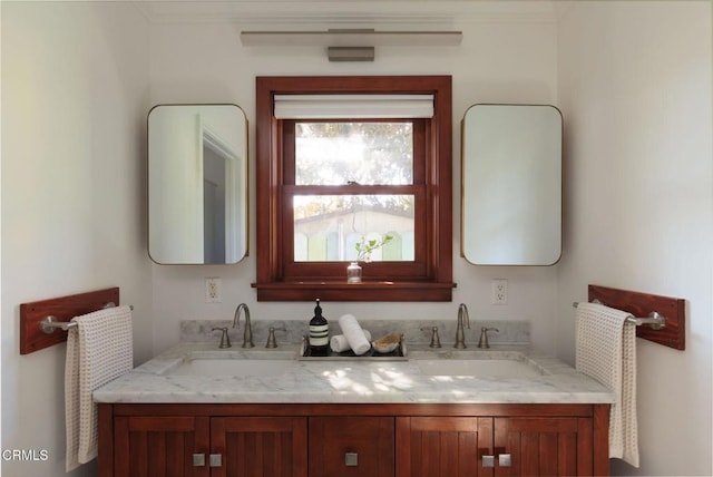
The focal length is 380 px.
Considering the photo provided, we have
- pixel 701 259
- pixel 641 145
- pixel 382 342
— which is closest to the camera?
pixel 701 259

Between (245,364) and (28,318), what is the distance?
2.74ft

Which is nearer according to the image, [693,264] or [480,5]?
[693,264]

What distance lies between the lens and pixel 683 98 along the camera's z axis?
1.15m

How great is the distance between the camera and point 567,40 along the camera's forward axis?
1766mm

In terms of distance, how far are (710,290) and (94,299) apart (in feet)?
6.67

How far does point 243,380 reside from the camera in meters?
1.37

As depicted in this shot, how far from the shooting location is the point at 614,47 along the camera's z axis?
1.44 m

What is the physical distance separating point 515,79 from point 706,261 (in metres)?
1.17

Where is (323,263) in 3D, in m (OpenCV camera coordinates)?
(-0.17, 0.13, 2.00)

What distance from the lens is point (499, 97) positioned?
187cm

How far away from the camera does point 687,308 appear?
1.14 meters

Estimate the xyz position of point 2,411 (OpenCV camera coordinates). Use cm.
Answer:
(-102, 50, 111)

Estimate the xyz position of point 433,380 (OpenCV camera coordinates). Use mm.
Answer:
(280, 514, 1383)

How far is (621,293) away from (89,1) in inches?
89.5

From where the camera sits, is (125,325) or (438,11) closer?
(125,325)

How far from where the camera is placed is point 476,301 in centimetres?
188

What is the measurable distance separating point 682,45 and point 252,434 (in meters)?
1.83

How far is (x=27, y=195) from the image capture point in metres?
1.18

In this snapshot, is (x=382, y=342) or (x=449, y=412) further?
(x=382, y=342)

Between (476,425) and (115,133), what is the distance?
1.82 metres

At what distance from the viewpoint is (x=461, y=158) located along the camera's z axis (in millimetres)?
1812

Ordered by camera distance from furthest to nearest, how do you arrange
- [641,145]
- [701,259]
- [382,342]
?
1. [382,342]
2. [641,145]
3. [701,259]
